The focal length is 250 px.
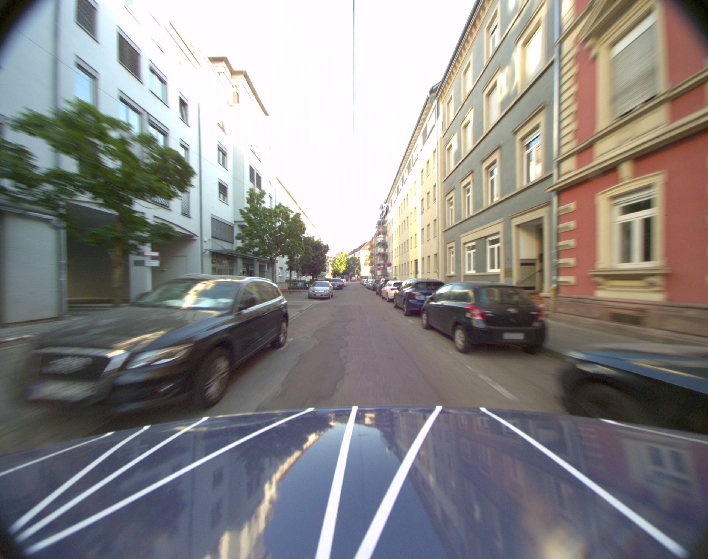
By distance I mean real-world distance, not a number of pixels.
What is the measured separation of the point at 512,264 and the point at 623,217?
4307 millimetres

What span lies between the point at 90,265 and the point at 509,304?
935 inches

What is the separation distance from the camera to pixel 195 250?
16456mm

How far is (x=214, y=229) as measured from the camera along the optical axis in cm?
2141

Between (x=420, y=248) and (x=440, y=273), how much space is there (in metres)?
6.18

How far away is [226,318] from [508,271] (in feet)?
35.5

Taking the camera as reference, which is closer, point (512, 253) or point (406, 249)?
point (512, 253)

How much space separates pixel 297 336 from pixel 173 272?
13837 mm

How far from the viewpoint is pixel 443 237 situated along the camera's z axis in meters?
18.2

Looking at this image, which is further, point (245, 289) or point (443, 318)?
point (443, 318)

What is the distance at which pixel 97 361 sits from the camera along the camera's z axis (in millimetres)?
2404

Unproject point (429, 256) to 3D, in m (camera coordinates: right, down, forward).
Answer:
(6.46, -2.29, 21.72)

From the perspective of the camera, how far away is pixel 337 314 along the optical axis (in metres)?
11.7

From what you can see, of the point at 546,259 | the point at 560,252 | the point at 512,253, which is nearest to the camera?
the point at 560,252

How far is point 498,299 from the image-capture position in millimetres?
5018

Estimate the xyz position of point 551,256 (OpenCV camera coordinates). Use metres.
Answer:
(6.45, -0.86, 8.16)

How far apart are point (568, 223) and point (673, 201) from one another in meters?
2.38

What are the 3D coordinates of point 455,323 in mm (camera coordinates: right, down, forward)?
(2086, 855, 5163)

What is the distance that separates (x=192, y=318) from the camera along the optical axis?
11.6 ft

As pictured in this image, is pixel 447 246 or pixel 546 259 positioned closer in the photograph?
pixel 546 259

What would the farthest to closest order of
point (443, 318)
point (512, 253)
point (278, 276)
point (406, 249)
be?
point (278, 276)
point (406, 249)
point (512, 253)
point (443, 318)

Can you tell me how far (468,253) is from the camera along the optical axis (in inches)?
583

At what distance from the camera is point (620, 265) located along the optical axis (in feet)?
20.0
